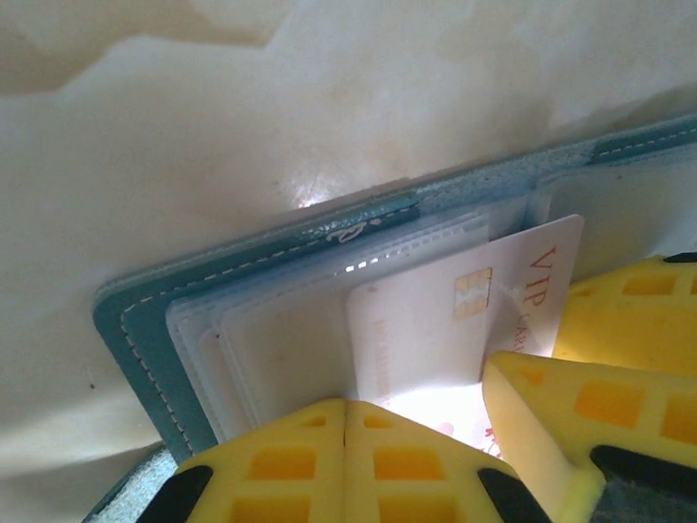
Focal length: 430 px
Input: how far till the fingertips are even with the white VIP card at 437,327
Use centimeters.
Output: 0.5 centimeters in the pointing direction.
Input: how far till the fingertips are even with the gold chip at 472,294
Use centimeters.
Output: 0.8 centimeters in the pointing direction.
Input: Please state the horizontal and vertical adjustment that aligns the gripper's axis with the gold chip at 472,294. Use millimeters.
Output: Aligning the claw with the gold chip at 472,294 in the gripper's frame takes 26 millimeters to the right and 28 millimeters up.
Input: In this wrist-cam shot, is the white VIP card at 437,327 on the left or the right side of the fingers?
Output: Right, as far as I can tell.
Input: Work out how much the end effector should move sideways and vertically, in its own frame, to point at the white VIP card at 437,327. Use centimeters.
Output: To line the gripper up with the white VIP card at 437,327 in its own frame, it should move 1.9 centimeters to the right and 2.1 centimeters up.
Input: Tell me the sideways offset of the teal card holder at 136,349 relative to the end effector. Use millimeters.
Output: Estimate: 34 millimeters to the left.
